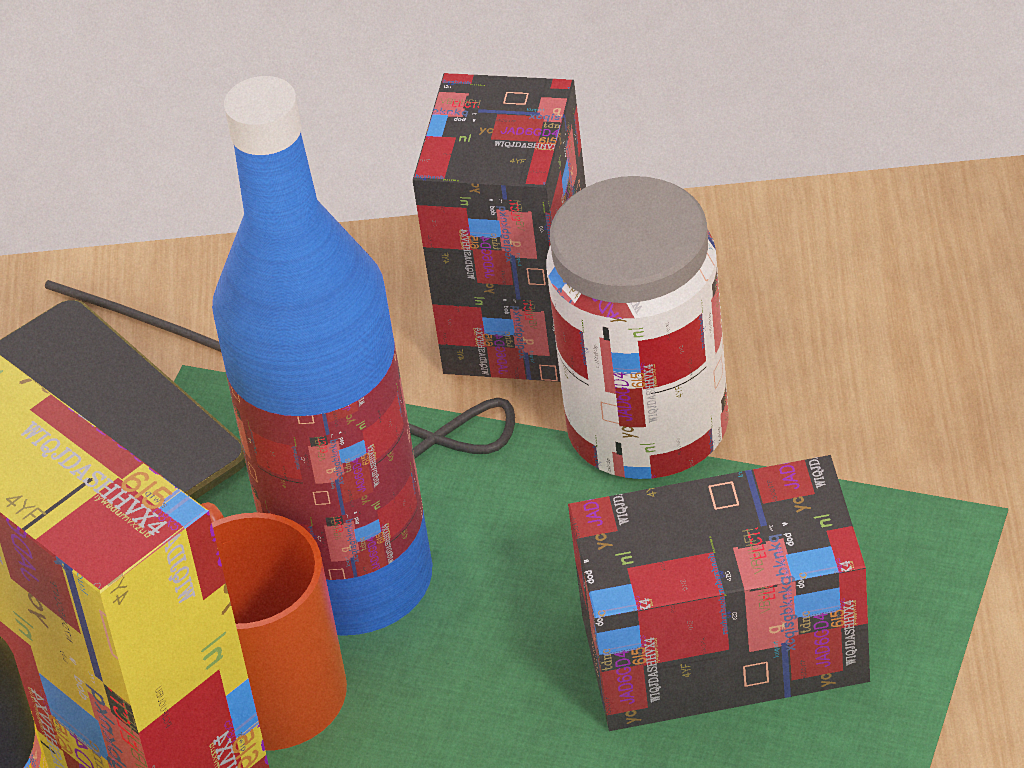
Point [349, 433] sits 5.2 ft from the camera.
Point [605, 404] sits 5.6 ft from the camera.
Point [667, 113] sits 9.6 ft from the camera.
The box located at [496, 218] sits 5.6 ft from the camera.
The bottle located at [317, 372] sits 5.1 ft from the camera.
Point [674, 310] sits 5.4 ft from the camera.
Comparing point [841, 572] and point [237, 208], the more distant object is point [237, 208].
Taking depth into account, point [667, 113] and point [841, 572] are 4.5 ft apart.
